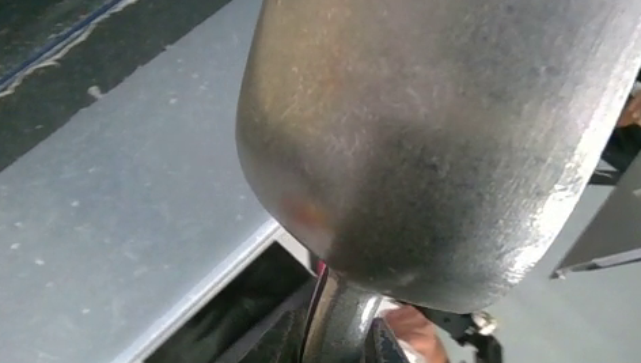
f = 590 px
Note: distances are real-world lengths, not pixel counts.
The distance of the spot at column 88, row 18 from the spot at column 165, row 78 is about 78 millimetres.
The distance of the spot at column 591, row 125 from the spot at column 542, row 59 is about 13 millimetres.
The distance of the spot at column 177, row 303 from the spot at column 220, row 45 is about 390 millimetres.
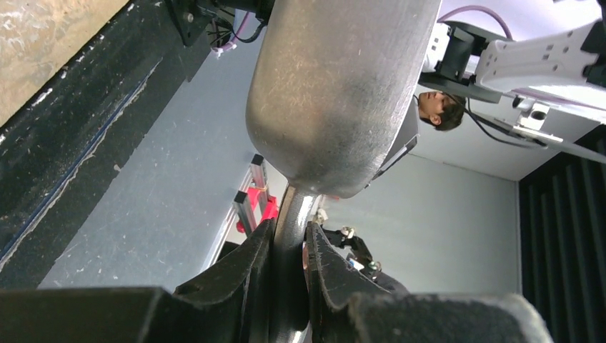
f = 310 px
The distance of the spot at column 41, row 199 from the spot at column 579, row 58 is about 510 millimetres.
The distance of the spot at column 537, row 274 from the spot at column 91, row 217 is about 3483 millimetres.
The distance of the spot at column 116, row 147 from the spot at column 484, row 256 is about 3524 millimetres.
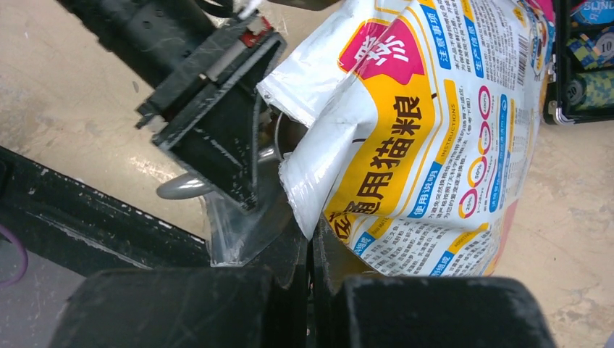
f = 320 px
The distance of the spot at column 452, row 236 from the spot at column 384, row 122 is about 95 millimetres.
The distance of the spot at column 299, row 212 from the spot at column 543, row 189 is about 386 millimetres.
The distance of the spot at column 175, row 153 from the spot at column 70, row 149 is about 307 millimetres.
